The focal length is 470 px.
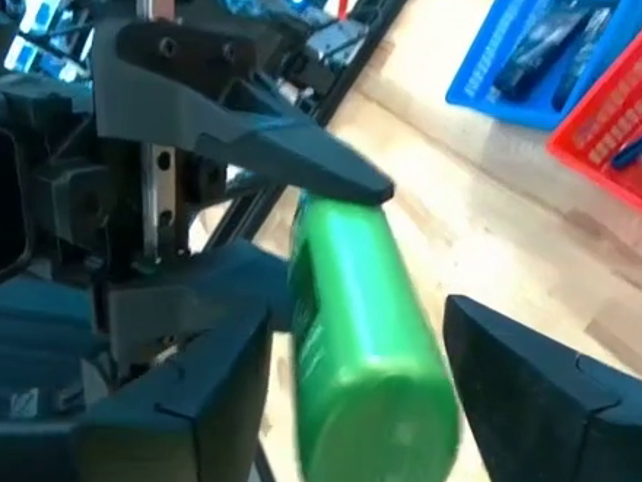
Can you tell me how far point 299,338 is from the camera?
9.2 cm

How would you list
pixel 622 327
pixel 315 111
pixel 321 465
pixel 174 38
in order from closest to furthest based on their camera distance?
pixel 321 465, pixel 174 38, pixel 622 327, pixel 315 111

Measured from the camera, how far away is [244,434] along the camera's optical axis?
0.08m

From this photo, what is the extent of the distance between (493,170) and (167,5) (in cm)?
34.0

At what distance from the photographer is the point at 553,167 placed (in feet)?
1.23

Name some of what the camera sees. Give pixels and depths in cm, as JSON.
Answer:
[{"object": "little bottle", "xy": [361, 317], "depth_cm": 7.8}]

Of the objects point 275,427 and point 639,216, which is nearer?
point 639,216

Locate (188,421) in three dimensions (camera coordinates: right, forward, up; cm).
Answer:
(-1.6, 5.7, -2.2)

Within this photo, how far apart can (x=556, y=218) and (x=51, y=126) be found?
340mm

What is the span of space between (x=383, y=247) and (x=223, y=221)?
0.62m

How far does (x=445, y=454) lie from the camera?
0.08 m

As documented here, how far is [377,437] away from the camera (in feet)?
0.24

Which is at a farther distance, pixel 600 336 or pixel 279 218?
pixel 279 218

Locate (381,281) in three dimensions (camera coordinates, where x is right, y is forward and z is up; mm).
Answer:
(11, 88, -7)

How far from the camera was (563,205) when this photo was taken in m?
0.36

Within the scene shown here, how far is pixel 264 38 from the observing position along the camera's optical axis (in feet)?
1.70

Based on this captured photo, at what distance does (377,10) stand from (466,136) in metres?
0.25

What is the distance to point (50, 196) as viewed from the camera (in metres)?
0.14
